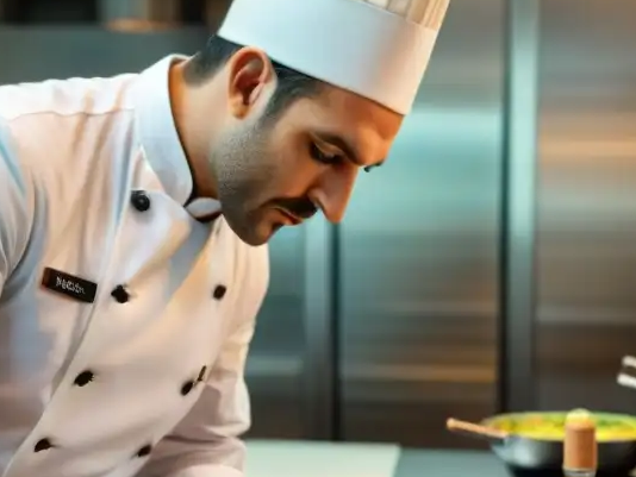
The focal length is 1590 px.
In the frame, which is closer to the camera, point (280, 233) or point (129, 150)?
point (129, 150)

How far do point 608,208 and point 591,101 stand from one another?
30cm

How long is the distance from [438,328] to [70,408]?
2.77 metres

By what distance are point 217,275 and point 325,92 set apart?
34 centimetres

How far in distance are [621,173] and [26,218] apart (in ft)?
9.62

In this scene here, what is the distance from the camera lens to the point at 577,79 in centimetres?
442

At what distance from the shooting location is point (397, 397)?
14.8 feet

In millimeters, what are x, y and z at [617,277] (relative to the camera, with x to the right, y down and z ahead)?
(834, 110, 4423)

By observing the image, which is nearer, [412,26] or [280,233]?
[412,26]

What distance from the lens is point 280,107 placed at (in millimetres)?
1679

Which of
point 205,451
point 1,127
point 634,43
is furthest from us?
point 634,43

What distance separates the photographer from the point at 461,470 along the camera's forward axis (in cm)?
318

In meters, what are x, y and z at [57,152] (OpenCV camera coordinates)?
(-0.29, -0.10, 1.77)

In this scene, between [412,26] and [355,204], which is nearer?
[412,26]

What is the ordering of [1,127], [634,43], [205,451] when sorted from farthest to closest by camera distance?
1. [634,43]
2. [205,451]
3. [1,127]

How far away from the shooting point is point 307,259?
4.47m

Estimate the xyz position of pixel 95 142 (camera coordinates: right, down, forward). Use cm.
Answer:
(-25, -11, 182)

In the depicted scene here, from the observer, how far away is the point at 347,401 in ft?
14.8

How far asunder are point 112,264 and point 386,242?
2742mm

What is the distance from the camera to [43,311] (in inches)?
68.8

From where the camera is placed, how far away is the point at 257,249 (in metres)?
2.06

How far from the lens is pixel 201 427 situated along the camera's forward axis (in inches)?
80.0

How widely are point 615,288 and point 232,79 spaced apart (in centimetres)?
288
